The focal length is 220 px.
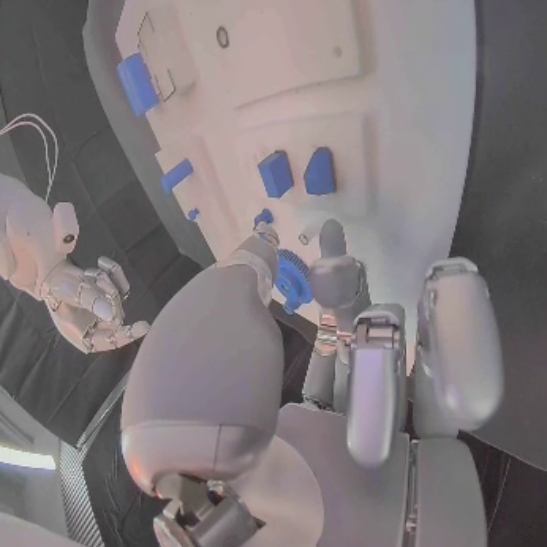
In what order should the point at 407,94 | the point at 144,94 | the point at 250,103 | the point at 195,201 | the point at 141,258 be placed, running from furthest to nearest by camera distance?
the point at 141,258, the point at 195,201, the point at 144,94, the point at 250,103, the point at 407,94

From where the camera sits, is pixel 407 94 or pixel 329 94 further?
pixel 329 94

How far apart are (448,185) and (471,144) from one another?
21 mm

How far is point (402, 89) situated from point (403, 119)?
12 millimetres

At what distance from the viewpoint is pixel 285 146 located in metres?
0.136

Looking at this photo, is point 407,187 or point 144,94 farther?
point 144,94

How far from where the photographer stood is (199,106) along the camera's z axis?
179 millimetres

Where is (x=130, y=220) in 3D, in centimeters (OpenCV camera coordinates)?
(-81.7, -24.6, 107.2)

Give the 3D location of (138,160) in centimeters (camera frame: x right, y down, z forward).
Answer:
(-35.1, -23.3, 47.2)

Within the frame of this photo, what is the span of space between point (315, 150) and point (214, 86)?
103 millimetres

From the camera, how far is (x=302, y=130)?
11.9 centimetres

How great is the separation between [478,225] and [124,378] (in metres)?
1.660

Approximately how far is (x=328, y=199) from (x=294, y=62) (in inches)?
2.83

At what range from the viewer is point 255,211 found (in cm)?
22.6

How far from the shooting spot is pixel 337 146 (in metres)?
0.109

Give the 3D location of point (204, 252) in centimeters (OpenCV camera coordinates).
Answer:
(-16.6, -4.2, 50.5)

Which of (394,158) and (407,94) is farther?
(394,158)

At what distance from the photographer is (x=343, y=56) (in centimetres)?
7.6

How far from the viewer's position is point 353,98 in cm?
9.2

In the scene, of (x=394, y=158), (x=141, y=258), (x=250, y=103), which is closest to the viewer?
(x=394, y=158)

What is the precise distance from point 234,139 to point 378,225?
13.0cm

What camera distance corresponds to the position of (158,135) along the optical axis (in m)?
0.281

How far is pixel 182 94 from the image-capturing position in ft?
0.610
